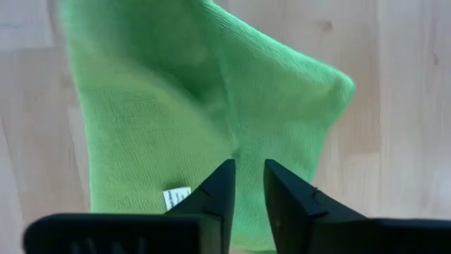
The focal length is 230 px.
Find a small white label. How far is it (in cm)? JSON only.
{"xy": [174, 195], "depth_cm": 19.5}
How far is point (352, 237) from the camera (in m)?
0.04
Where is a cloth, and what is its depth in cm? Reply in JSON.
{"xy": [201, 94], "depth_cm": 18.5}
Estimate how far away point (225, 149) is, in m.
0.20
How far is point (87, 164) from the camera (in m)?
0.19
